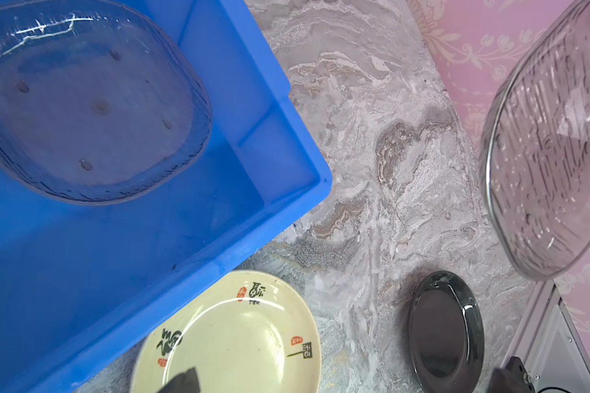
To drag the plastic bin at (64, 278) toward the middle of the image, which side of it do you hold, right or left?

Right

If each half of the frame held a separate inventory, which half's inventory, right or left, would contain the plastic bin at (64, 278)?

Left

